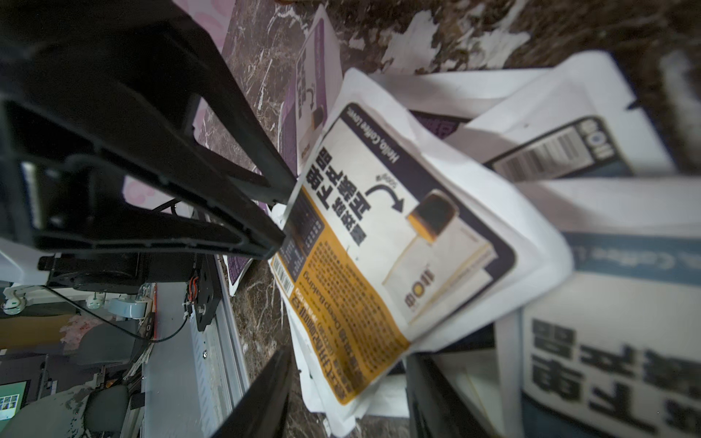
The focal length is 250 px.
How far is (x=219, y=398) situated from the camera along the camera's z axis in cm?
26.2

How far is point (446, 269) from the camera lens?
7.2 centimetres

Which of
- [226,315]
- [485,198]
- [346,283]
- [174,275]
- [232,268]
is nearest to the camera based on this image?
[485,198]

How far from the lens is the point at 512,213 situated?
6.4 centimetres

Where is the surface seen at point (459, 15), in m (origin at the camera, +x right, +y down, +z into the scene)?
(0.054, -0.091, 0.117)

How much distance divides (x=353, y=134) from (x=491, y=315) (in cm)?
7.1

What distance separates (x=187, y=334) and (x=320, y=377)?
373 mm

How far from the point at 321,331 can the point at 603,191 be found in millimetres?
101

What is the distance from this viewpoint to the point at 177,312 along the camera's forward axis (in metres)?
0.448

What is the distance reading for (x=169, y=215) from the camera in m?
0.094

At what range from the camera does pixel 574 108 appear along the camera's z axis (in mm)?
73

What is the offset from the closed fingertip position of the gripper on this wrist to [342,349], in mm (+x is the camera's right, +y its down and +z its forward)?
(-3, -3, 2)

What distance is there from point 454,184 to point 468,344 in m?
0.051

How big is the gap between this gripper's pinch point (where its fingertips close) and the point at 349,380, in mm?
8

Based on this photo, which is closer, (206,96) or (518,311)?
(518,311)

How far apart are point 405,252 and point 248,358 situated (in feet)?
0.729

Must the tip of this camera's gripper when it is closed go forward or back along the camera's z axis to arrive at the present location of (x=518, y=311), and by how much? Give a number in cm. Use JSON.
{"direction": "back", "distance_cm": 2.6}

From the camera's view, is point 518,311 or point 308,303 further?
point 308,303

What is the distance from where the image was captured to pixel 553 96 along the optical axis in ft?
0.251

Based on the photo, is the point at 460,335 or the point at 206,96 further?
the point at 206,96

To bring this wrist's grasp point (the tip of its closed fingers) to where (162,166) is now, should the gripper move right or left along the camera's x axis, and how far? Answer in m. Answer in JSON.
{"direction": "left", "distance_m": 0.055}

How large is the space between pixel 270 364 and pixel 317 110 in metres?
0.120

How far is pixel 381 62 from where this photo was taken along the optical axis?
152 mm

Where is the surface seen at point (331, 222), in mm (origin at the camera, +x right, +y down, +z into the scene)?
(-7, 1, 97)

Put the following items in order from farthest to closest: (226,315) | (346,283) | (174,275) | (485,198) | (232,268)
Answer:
(174,275) > (226,315) > (232,268) > (346,283) > (485,198)

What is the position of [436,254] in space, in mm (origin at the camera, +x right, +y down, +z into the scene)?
(27, 10, 74)

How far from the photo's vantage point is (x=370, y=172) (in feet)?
0.286
